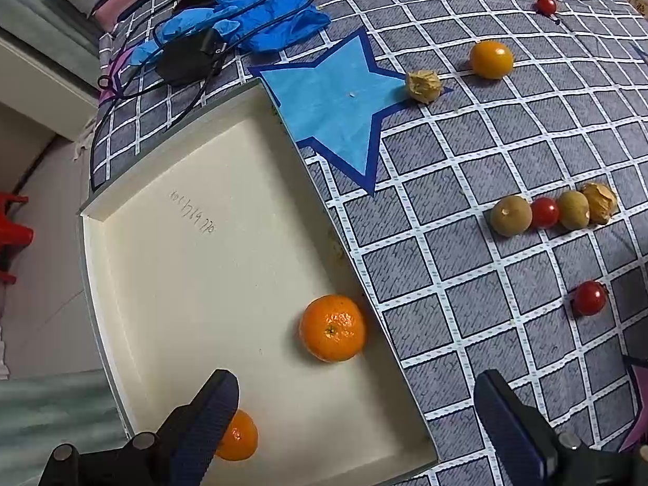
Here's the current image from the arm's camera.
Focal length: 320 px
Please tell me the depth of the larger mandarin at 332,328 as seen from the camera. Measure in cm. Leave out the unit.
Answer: 17.3
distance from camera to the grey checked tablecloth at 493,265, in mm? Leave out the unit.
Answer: 196
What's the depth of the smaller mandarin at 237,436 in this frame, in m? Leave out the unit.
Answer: 0.178
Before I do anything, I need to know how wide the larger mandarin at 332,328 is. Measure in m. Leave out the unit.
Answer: 0.039
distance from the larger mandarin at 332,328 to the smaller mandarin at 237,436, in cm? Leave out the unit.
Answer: 9.5
